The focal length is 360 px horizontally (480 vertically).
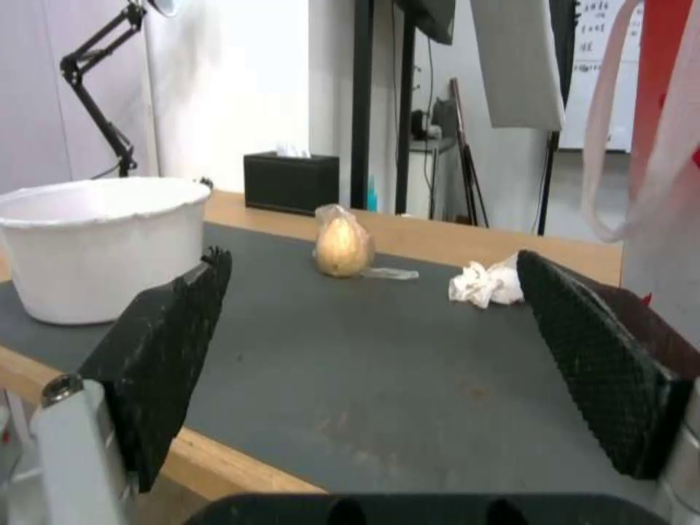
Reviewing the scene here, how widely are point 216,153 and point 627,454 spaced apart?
1.086m

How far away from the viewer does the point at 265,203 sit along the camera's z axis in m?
0.847

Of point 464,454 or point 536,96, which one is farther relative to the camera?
point 536,96

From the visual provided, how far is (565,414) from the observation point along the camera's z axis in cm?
29.4

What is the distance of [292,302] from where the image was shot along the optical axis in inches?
17.65

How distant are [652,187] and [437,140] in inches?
72.91

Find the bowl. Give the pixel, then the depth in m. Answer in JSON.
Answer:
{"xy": [102, 240], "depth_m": 0.356}

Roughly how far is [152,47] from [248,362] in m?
0.999

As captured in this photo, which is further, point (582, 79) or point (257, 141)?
point (582, 79)

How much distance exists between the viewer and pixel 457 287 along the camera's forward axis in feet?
1.514

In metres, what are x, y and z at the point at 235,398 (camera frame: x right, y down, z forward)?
(-0.099, 0.088, 0.304)

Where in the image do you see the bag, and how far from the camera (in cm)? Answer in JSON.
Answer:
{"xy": [667, 154], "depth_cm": 21.2}

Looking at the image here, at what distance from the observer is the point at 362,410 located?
0.295 meters

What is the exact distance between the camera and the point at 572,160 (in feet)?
8.215

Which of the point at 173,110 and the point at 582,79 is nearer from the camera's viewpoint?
the point at 173,110

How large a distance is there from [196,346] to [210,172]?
104.2 cm

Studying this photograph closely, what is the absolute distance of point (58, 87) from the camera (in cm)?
116.5

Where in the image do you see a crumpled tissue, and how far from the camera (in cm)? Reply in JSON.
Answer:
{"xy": [484, 282], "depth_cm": 46.1}

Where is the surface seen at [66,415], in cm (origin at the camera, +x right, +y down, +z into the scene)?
(-5.4, 2.2, 6.7)

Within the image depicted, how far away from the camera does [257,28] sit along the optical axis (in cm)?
89.7
